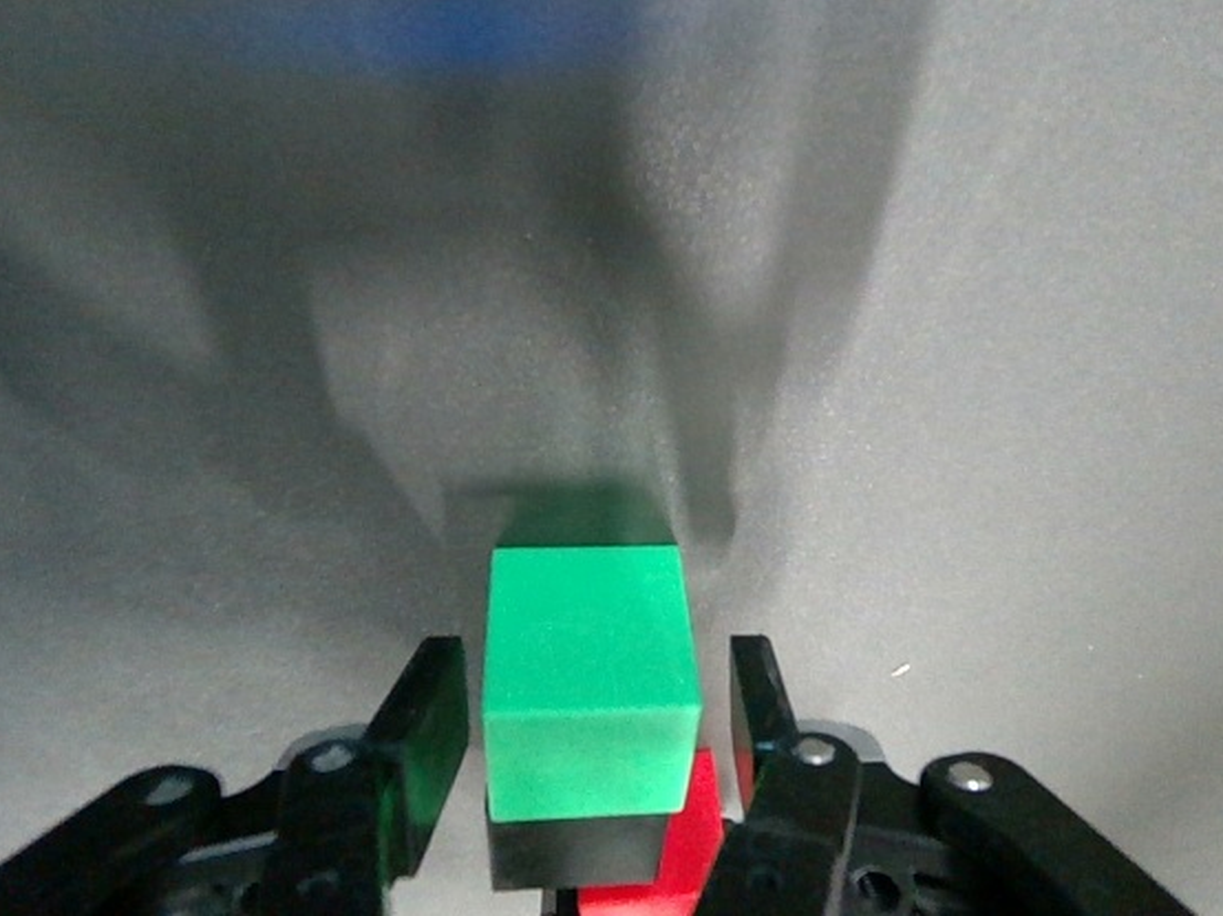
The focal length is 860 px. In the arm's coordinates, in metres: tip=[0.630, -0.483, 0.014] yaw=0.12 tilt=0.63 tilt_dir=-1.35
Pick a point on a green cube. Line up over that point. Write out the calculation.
Green cube: at (592, 705)
Going straight down, the gripper lands at: (597, 719)
Offset right in the picture ≈ 0.000 m
Offset up in the picture ≈ 0.037 m
Picture right, in the arm's axes = (cos(yaw), sin(yaw)) = (cos(0.12), sin(0.12)) = (0.993, 0.120)
Picture up, in the arm's axes = (-sin(yaw), cos(yaw)) = (-0.120, 0.993)
Move = offset right × picture right + offset up × picture up = 0.000 × (0.993, 0.120) + 0.037 × (-0.120, 0.993) = (-0.004, 0.037) m
New position = tip + move = (0.630, -0.483) + (-0.004, 0.037) = (0.626, -0.446) m
Length of the move = √((-0.004)² + 0.037²) = 0.037 m
Lined up before the move (within 0.02 m)? 0.037 ≥ 0.02, so no
